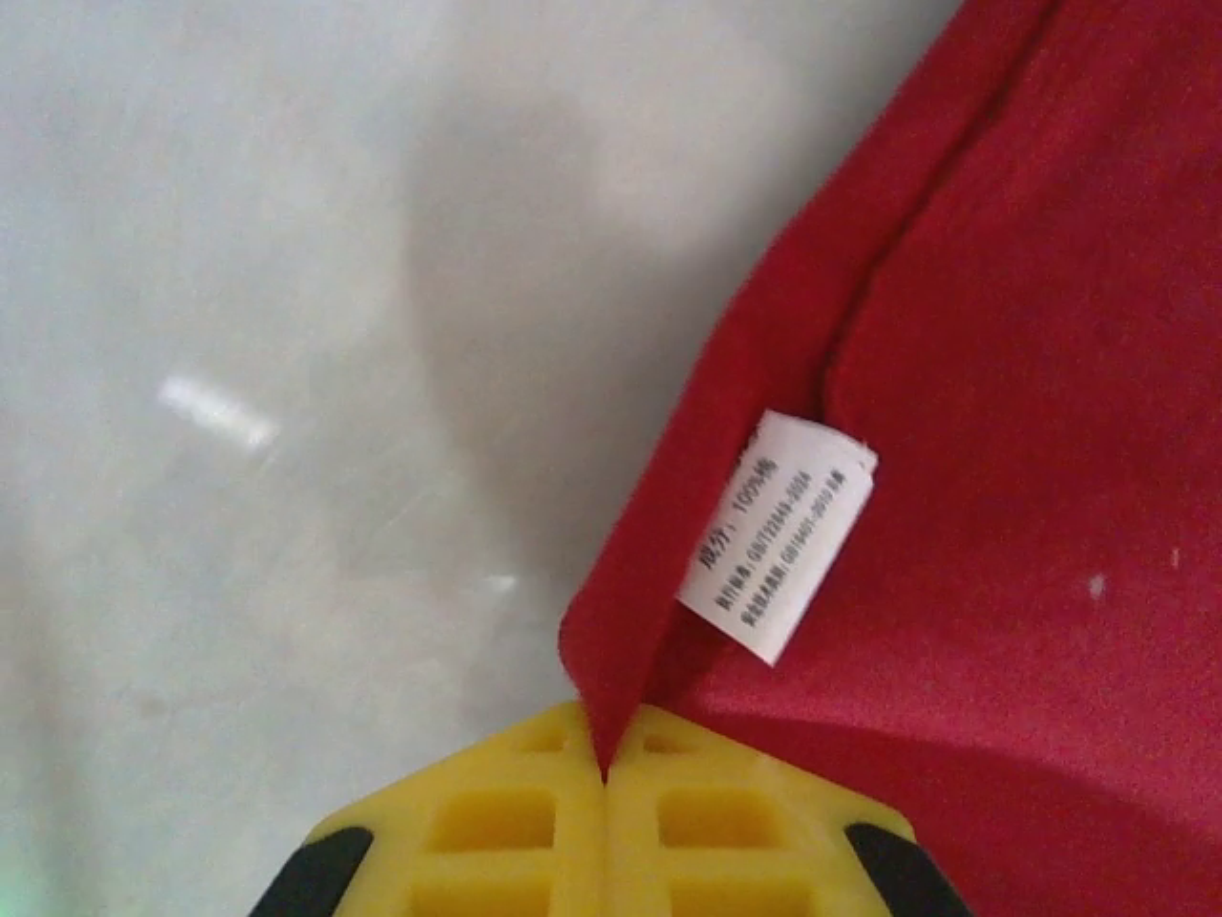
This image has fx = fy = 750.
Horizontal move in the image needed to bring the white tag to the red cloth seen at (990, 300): right.
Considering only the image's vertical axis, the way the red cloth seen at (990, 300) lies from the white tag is up.
